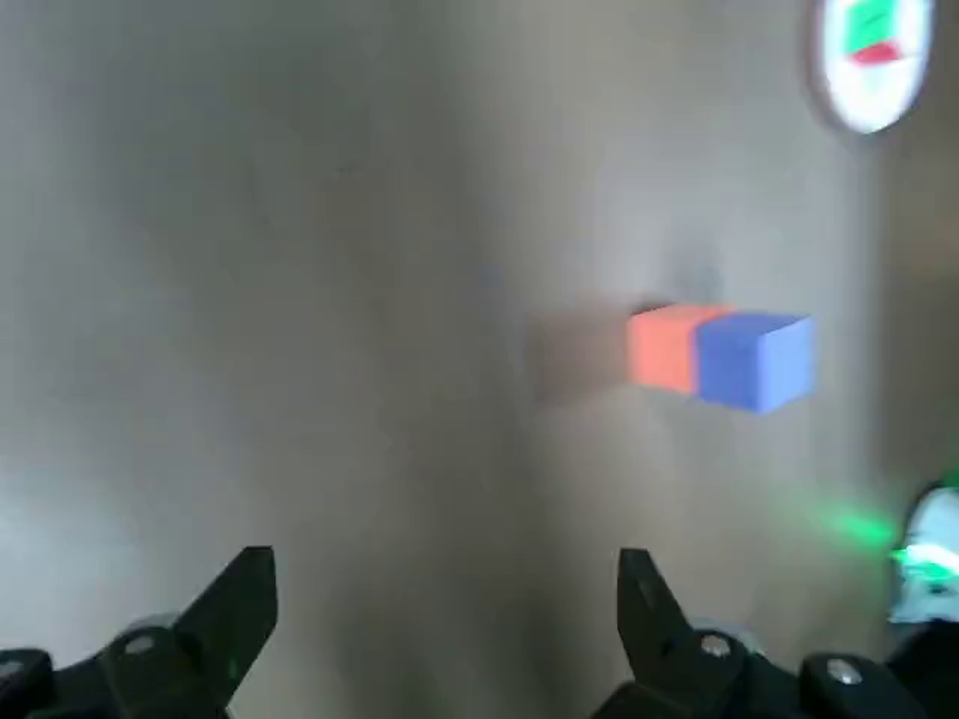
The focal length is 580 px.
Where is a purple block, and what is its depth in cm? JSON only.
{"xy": [754, 355], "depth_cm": 40.7}
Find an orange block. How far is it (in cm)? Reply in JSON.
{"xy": [661, 333], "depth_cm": 47.7}
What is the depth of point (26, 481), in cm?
29.5
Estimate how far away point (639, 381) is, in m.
0.519
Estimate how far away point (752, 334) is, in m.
0.413
